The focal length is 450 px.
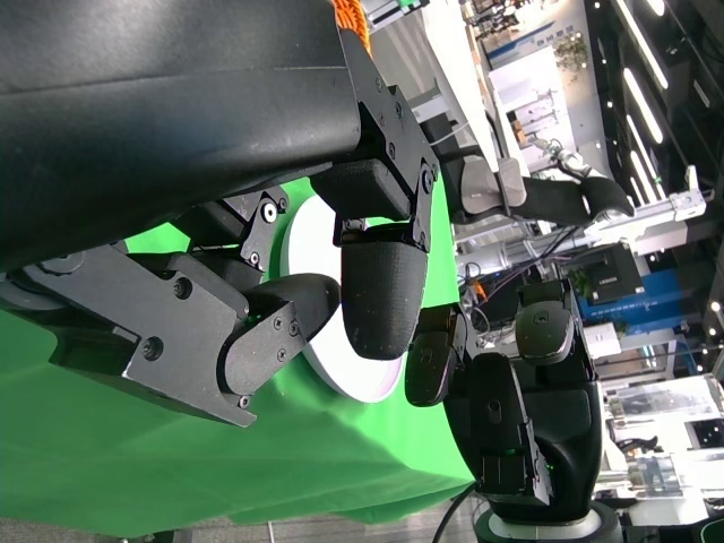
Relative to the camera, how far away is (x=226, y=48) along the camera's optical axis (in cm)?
7.2

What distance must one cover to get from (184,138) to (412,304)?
0.096m

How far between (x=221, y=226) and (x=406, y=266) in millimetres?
64

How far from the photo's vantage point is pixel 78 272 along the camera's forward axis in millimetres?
80

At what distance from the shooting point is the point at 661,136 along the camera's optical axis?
5.246 meters

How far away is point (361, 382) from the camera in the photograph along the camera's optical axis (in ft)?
1.226

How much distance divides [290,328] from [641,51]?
6209mm

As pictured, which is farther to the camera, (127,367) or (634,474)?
(634,474)

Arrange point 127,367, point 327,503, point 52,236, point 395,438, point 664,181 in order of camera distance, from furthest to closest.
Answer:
point 664,181, point 327,503, point 395,438, point 127,367, point 52,236

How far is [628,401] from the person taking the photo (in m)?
1.424

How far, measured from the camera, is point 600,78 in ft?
17.226

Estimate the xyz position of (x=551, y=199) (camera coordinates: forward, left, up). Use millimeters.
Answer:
(2075, -855, 343)

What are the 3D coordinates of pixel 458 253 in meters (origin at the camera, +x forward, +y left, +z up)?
(2.975, -0.596, 0.125)

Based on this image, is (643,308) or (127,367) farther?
(643,308)

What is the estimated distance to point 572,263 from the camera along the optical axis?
338.0 centimetres

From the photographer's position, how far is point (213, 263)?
0.150 m

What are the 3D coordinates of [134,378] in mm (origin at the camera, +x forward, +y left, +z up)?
(90, 48, -22)

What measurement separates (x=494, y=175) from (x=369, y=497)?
1.494 metres

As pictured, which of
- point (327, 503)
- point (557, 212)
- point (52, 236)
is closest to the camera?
point (52, 236)

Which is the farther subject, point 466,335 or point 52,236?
point 466,335

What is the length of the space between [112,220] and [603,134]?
20.986ft

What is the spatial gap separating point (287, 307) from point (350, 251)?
1.24 inches

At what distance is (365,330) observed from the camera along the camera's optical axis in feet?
0.482
